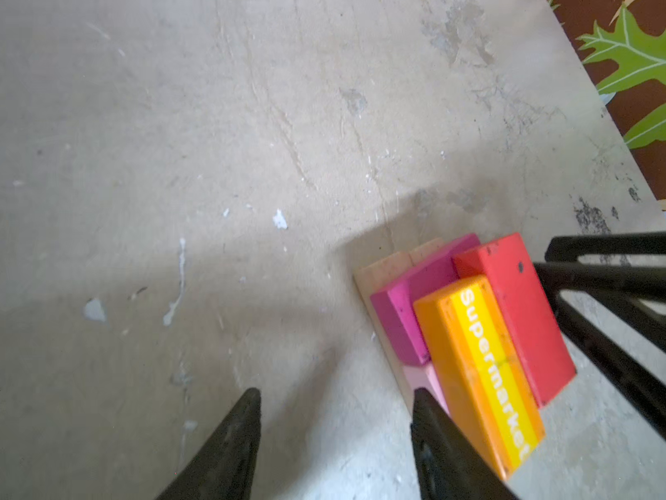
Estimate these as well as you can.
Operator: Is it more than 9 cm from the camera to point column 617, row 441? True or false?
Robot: true
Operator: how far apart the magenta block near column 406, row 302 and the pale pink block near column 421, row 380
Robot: roughly 2.9 cm
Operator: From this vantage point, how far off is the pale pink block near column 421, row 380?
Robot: roughly 10.9 cm
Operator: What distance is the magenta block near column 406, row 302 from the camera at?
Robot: roughly 10.9 cm
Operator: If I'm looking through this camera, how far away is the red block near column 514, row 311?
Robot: roughly 11.0 cm
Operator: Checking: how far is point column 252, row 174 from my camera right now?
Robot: roughly 12.8 cm
